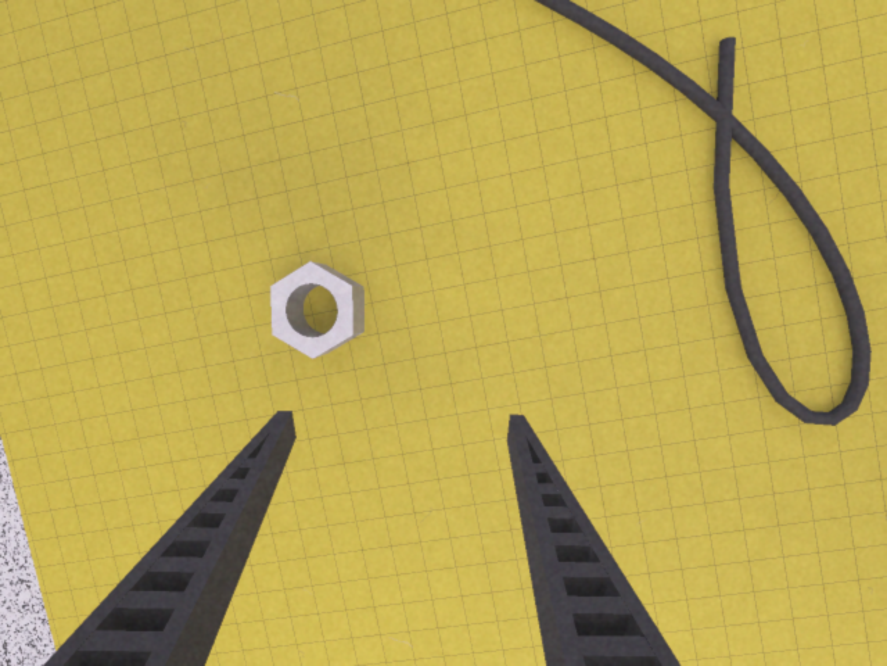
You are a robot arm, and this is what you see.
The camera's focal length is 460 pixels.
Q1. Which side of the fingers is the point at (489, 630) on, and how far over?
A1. right: 36 mm

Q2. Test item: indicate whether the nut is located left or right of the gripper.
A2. left

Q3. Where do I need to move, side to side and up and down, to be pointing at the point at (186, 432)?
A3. left: 124 mm and down: 73 mm

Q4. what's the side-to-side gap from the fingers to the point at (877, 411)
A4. right: 210 mm

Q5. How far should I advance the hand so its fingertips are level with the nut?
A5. about 93 mm

